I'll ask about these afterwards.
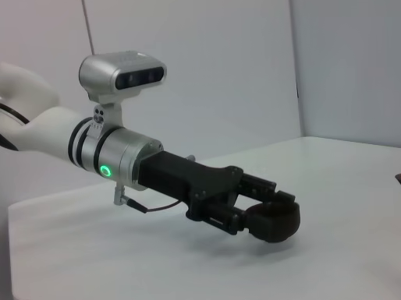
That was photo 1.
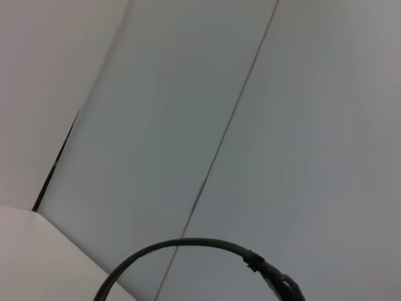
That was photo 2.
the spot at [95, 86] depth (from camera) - 82.0 cm
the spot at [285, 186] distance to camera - 49.6 cm
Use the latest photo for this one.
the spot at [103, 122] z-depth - 76.5 cm
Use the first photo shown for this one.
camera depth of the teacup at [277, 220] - 42.3 cm
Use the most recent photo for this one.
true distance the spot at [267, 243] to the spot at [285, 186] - 7.7 cm
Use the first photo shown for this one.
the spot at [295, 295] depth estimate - 35.6 cm
